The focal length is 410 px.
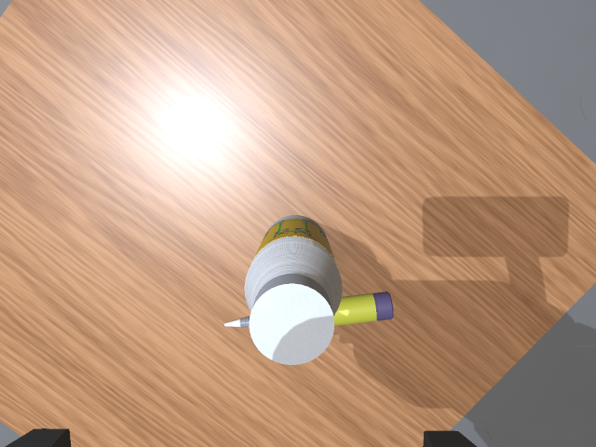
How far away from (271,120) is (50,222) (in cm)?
16.0

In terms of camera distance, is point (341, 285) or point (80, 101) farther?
point (80, 101)

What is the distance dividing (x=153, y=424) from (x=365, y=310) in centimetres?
17.3

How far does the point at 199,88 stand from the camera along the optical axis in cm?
25.8

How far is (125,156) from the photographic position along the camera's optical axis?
10.42 inches

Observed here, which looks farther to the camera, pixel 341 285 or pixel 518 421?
pixel 518 421

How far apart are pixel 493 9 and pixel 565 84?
0.065 meters

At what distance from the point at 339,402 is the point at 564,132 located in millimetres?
234

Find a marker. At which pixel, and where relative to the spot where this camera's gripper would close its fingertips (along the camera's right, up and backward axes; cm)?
(351, 310), offset (4.4, -1.2, -17.9)

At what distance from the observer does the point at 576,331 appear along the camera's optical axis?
0.282 meters

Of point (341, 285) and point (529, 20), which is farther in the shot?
point (529, 20)

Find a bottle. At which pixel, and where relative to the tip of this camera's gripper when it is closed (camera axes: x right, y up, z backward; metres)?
(293, 296), offset (0.009, 0.018, -0.060)

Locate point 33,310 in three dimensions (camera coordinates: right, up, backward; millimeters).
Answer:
(-180, -59, -280)

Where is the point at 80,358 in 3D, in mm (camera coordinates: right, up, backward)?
(-151, -94, -286)

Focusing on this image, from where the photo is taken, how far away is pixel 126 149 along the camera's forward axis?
26.4cm

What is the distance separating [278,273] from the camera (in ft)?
0.526

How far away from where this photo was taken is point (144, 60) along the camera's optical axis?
0.256 metres

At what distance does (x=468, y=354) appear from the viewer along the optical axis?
284mm

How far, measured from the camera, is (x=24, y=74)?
0.257 m
